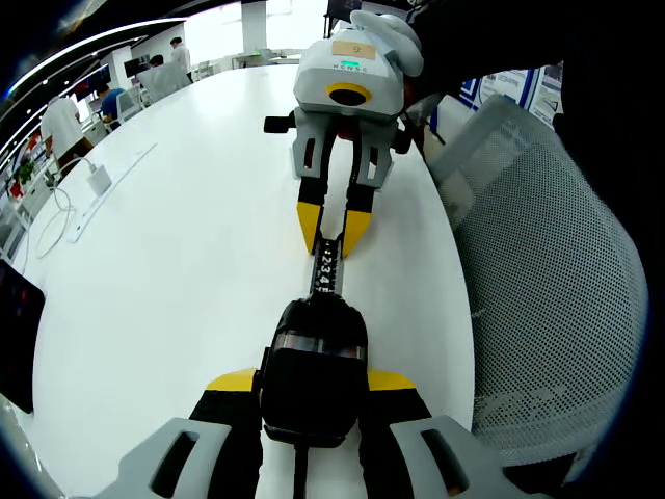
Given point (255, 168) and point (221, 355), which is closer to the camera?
point (221, 355)

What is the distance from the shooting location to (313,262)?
209 millimetres

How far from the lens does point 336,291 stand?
0.190m

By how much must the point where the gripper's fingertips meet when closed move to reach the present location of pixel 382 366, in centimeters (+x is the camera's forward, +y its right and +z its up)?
(4.5, 4.6, -2.5)

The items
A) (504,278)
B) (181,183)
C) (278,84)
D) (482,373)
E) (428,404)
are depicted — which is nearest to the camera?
(428,404)

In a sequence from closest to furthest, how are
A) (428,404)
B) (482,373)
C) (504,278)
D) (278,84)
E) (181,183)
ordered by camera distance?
(428,404), (482,373), (504,278), (181,183), (278,84)

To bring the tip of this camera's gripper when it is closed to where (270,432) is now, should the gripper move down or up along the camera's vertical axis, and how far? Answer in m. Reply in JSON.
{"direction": "down", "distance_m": 0.019}

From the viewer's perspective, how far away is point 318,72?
91 millimetres

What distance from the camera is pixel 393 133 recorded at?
156mm

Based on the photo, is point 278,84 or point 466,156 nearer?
point 466,156

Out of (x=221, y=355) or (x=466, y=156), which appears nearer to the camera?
(x=221, y=355)

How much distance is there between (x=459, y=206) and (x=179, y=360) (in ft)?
1.290

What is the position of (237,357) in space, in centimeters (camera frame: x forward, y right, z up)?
(15.6, -6.7, -7.5)

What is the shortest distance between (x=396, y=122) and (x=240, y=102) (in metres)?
0.586

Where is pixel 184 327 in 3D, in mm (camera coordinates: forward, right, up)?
(163, -121, -57)

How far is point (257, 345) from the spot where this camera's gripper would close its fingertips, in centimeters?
7.3

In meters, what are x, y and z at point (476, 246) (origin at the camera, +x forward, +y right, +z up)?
(0.239, 0.204, 0.021)

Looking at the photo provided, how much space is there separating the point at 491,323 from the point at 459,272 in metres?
0.071

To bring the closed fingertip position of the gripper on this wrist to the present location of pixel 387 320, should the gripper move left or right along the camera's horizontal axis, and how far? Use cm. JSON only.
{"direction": "right", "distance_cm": 5.3}

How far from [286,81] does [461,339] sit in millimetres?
1005

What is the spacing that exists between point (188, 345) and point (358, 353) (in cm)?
15.0

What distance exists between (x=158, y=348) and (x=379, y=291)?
21.2 cm

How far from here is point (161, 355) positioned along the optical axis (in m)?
0.147

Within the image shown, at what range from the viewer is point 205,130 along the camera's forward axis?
0.381m

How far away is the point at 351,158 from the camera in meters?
0.316

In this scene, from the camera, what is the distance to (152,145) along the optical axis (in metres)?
0.365

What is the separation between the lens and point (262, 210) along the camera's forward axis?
243 mm
